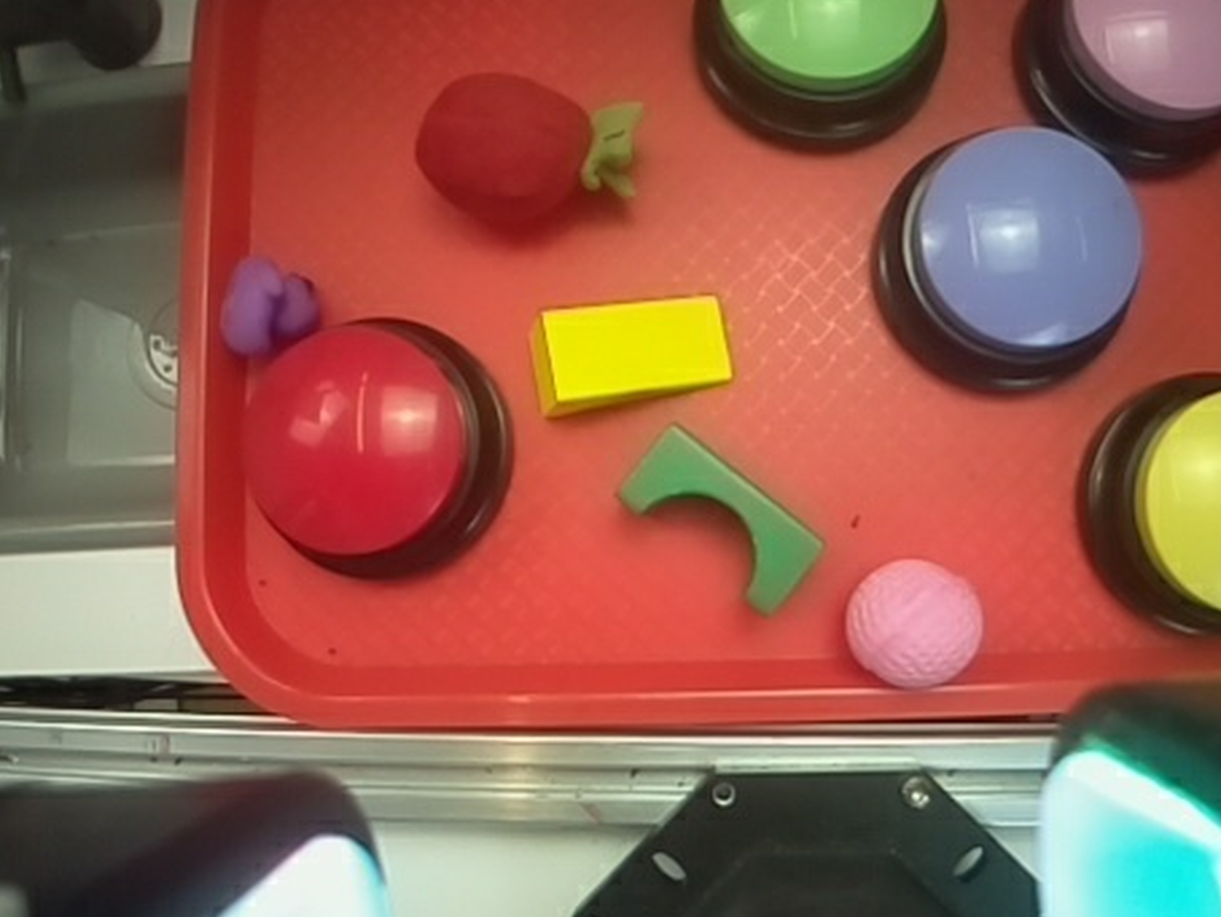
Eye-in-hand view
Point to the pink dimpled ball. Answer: [913, 622]
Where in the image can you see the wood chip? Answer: I'd need a view that shows the wood chip, and this one doesn't.
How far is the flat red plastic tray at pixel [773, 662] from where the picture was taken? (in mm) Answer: approx. 292mm
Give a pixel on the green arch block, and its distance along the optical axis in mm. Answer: [743, 496], 283mm
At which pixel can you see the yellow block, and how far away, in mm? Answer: [633, 353], 289mm
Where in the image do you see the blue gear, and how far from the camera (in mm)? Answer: I can't see the blue gear here.
